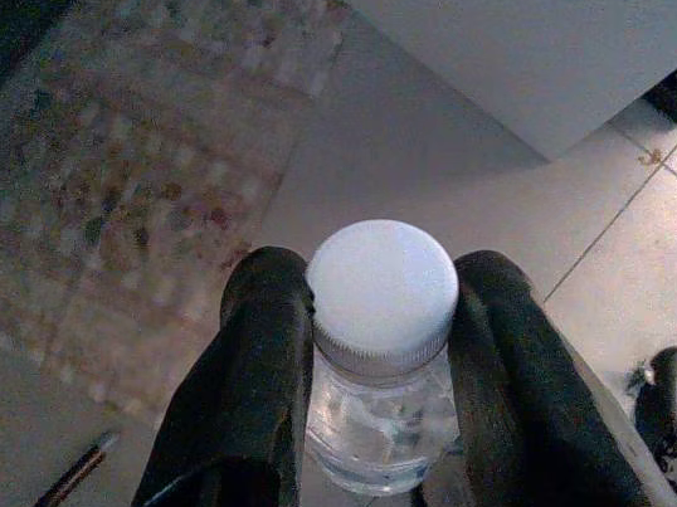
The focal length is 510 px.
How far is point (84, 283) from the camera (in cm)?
69.3
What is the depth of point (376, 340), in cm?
8.5
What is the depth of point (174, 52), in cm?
70.8
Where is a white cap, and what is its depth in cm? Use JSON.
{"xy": [383, 278], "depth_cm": 9.0}
